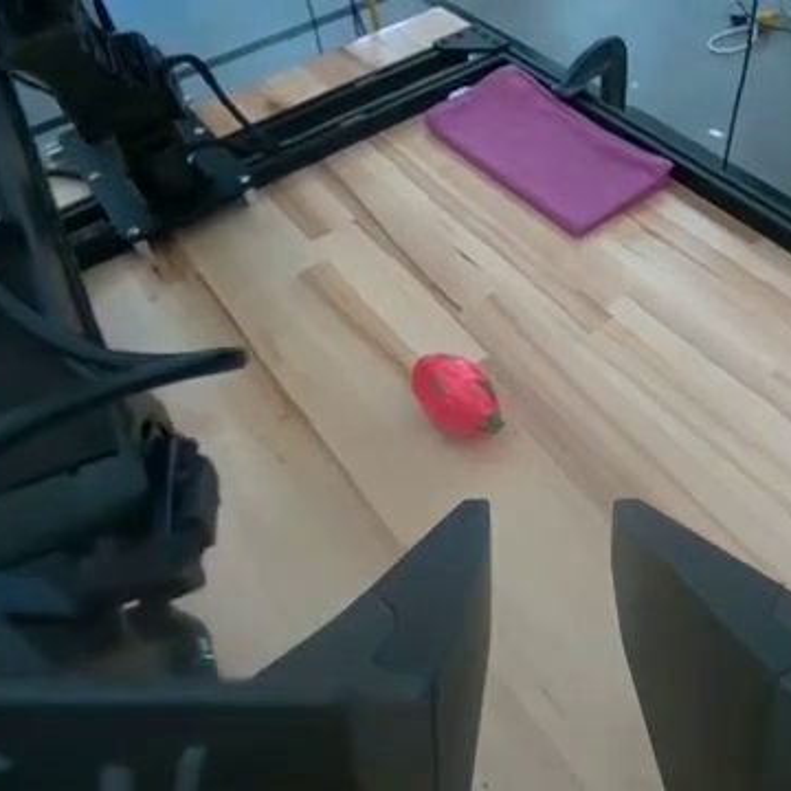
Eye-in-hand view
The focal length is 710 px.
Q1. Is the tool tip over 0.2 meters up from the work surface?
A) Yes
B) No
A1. A) Yes

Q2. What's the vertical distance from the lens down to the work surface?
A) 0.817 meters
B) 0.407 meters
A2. B) 0.407 meters

